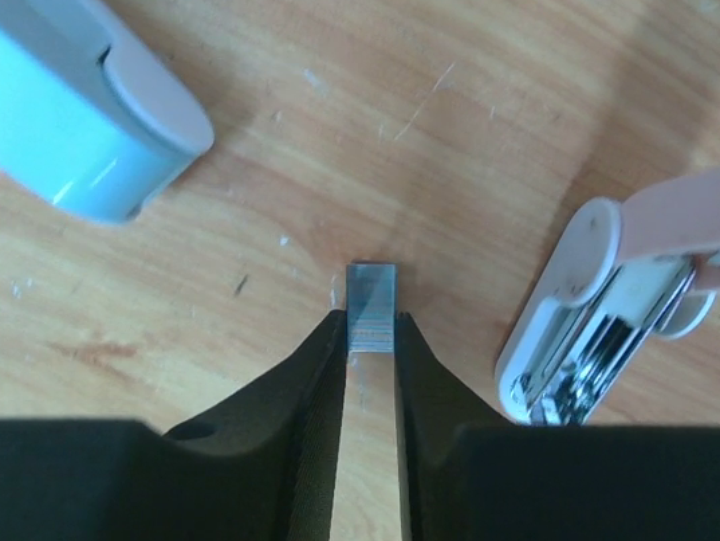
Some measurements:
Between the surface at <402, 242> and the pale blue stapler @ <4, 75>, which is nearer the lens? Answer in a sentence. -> Looking at the pale blue stapler @ <4, 75> and the surface at <402, 242>, the camera sits closer to the pale blue stapler @ <4, 75>.
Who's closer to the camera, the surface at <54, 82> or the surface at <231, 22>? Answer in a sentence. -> Out of the surface at <54, 82> and the surface at <231, 22>, closest to the camera is the surface at <54, 82>.
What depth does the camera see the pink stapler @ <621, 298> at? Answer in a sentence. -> Measured from the camera, the pink stapler @ <621, 298> is 12.6 cm away.
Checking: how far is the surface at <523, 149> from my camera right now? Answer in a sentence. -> The photo places the surface at <523, 149> at a depth of 13.3 cm.
